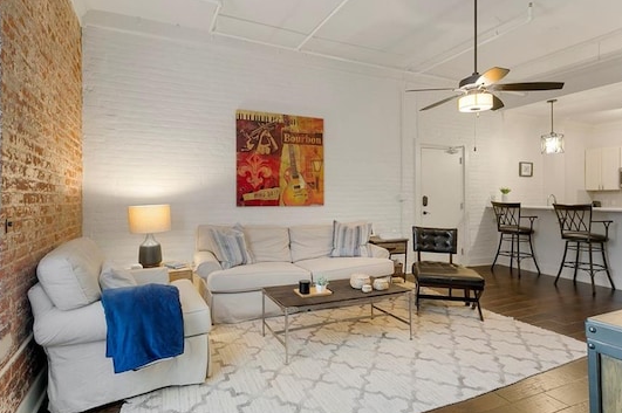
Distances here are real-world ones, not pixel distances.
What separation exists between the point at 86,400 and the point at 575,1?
525 centimetres

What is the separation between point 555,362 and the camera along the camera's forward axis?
2728mm

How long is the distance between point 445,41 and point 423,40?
0.97 ft

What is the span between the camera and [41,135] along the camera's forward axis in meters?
2.37

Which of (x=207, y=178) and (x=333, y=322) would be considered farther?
(x=207, y=178)

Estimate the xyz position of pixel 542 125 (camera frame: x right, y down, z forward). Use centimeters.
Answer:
(462, -162, 698)

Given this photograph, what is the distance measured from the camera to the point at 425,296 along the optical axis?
375 centimetres

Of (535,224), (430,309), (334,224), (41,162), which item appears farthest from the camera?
(535,224)

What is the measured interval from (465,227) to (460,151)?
1306 mm

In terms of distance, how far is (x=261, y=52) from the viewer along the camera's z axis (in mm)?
4476

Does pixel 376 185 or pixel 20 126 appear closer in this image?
pixel 20 126

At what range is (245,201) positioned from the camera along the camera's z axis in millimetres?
4427

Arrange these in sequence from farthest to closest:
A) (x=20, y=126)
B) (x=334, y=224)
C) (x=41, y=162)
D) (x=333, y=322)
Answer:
(x=334, y=224)
(x=333, y=322)
(x=41, y=162)
(x=20, y=126)

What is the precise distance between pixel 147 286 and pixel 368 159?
3.76 meters

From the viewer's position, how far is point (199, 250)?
13.0 ft

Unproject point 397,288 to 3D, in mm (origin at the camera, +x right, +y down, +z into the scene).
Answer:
(765, 720, 3134)

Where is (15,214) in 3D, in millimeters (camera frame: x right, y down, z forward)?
(-1654, 44, 1907)

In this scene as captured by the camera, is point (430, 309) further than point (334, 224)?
No

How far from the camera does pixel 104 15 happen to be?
3630 mm

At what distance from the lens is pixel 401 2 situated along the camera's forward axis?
3.45 metres

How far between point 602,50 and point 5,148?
626cm

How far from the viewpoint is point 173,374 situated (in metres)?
2.31

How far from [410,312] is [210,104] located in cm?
326
